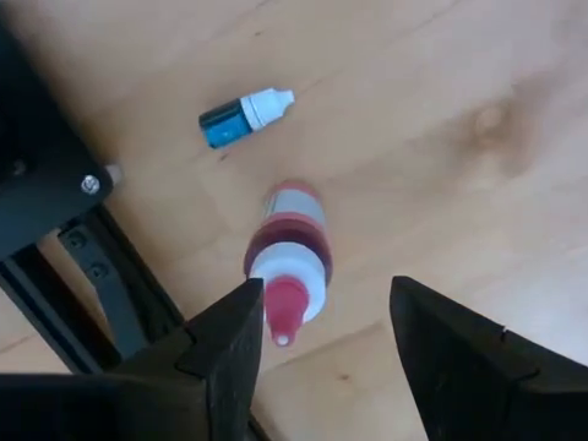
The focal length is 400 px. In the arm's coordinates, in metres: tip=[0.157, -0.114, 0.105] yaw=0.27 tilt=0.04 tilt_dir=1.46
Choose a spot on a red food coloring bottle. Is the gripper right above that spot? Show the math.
Red food coloring bottle: pixel (290, 250)
Going straight down, the gripper lands at: (305, 241)
Offset right in the image ~ -0.006 m
Offset up in the image ~ -0.002 m
Image right, in the arm's axes = (cos(yaw), sin(yaw)) = (cos(0.27), sin(0.27)) = (0.964, 0.267)
Image up, in the arm's axes = (-sin(yaw), cos(yaw)) = (-0.267, 0.964)
Move = offset right * image right + offset up * image up = -0.006 * (0.964, 0.267) + (-0.002) * (-0.267, 0.964) = (-0.005, -0.004) m
Goal = tip + move = (0.157, -0.114) + (-0.005, -0.004) = (0.152, -0.118) m
Distance to move = sqrt((-0.005)**2 + (-0.004)**2) = 0.006 m
Lined up (within 0.02 m)? 0.006 < 0.02, so yes
